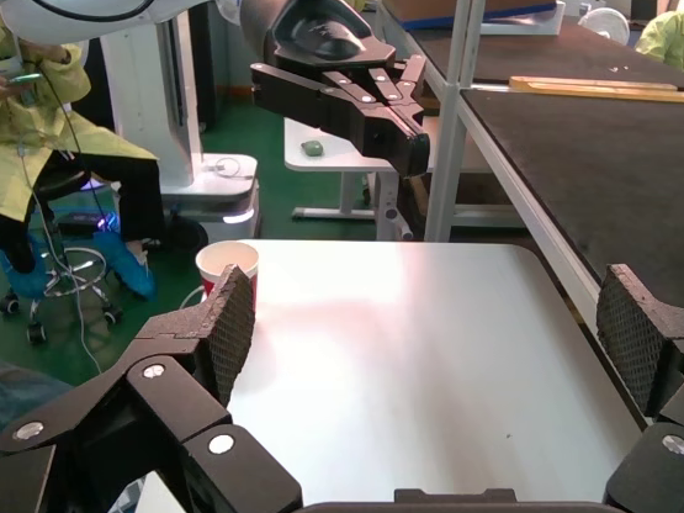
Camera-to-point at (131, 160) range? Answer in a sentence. The point at (131, 160) is at a depth of 5.9 feet.
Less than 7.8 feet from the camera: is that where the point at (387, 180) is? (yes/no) yes
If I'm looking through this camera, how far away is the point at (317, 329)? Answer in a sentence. The distance between the lens and the point at (317, 329) is 2.6 feet.
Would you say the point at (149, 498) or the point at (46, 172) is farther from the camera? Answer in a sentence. Comparing the point at (46, 172) and the point at (149, 498), the more distant object is the point at (46, 172).
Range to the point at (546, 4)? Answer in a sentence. The estimated depth of the point at (546, 4) from the camera is 5.1 feet.
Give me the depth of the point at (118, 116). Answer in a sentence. Relative to the camera, the point at (118, 116) sits at a depth of 6.8 feet.
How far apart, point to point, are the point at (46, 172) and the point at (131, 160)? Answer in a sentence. The Euclidean distance from the point at (46, 172) to the point at (131, 160) measures 0.8 feet.
